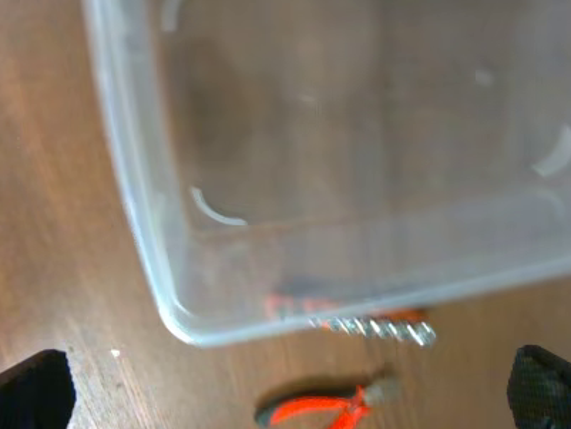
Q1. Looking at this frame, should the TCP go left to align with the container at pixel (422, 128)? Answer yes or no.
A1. No.

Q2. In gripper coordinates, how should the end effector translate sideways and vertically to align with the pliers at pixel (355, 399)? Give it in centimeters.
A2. 4.6 to the right; 21.2 down

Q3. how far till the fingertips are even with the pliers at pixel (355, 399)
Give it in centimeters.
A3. 18.1

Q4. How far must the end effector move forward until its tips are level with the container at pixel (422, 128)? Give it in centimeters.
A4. 23.0

